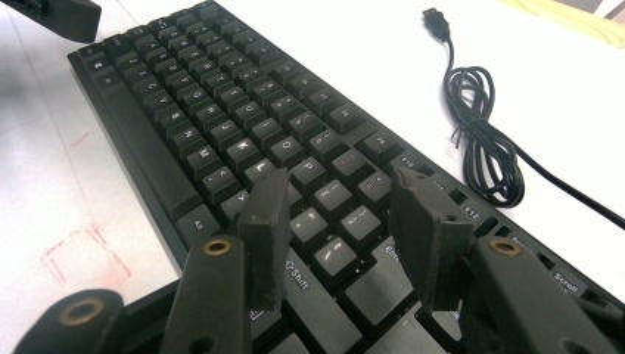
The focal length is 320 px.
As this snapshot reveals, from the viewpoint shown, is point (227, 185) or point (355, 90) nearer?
point (227, 185)

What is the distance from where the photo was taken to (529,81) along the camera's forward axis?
23.6 centimetres

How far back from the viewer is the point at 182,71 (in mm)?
216

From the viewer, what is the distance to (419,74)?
243mm

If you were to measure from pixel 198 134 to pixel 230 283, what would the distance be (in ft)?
0.451

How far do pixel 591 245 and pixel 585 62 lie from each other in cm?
17.6

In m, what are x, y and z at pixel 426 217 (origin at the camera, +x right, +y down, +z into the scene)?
(0.027, 0.010, 0.075)

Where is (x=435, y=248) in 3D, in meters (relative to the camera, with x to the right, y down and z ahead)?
(0.028, 0.016, 0.072)

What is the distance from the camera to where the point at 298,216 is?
14.6cm

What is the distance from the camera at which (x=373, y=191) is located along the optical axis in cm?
15.1

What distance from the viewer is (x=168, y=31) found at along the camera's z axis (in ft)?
0.821

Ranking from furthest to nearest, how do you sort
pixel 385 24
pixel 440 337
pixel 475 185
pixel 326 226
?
pixel 385 24 → pixel 475 185 → pixel 326 226 → pixel 440 337

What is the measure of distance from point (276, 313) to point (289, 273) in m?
0.016

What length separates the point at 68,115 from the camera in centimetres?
22.2

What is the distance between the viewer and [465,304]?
0.071 metres

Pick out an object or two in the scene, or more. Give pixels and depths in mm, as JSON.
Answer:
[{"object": "coil", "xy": [478, 133], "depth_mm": 188}, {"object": "keys", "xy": [221, 111], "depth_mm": 190}]

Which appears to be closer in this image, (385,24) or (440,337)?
(440,337)

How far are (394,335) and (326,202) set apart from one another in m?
0.061
